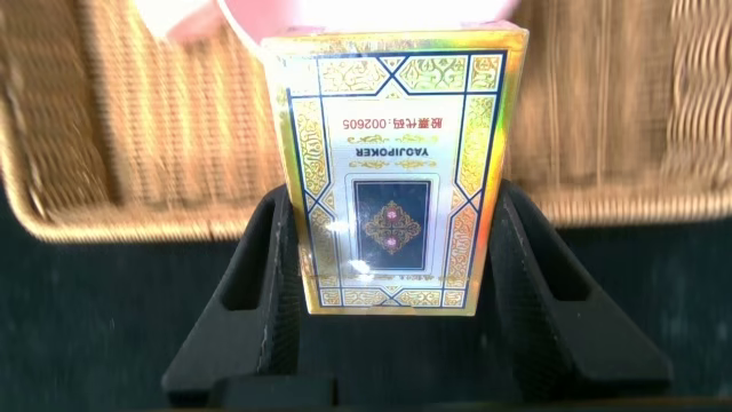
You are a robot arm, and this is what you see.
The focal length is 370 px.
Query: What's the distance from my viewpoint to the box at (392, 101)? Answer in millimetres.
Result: 89 mm from the camera.
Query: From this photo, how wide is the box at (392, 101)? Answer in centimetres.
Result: It measures about 6 cm.
